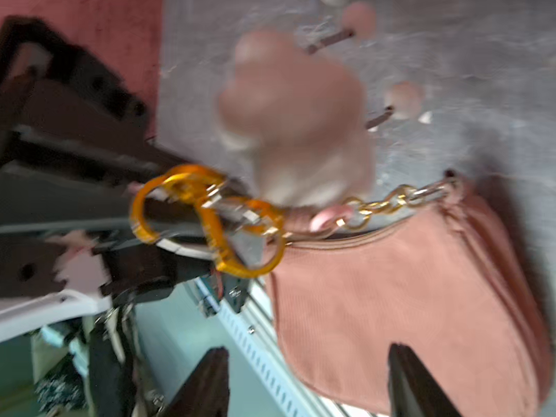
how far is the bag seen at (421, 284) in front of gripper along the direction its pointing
Roughly 131 mm ahead of the tips.
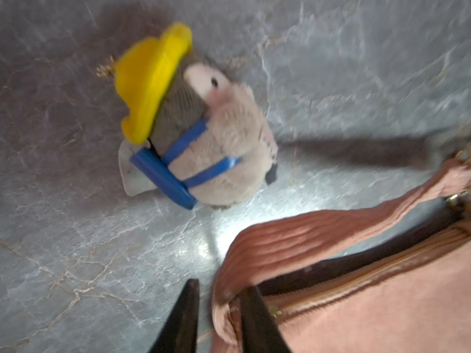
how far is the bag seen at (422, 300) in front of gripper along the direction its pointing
Roughly 50 mm ahead of the tips.
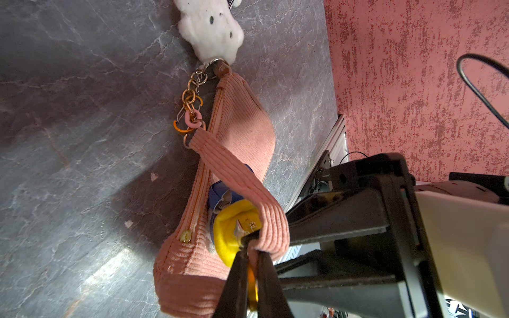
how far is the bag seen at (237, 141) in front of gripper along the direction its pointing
Roughly 176 mm ahead of the tips.
